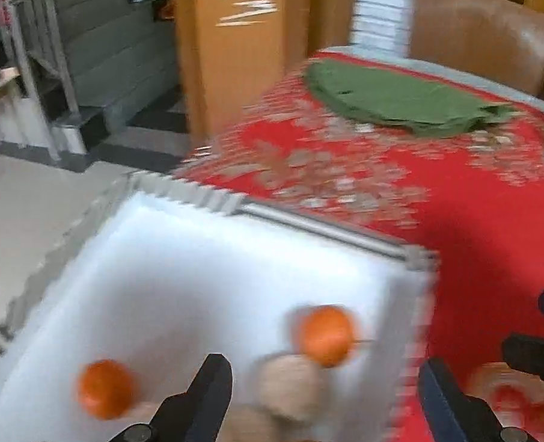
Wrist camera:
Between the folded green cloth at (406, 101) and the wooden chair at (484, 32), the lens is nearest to the folded green cloth.
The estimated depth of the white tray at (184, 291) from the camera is 227 mm.
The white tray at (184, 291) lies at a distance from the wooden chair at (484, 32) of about 962 mm.
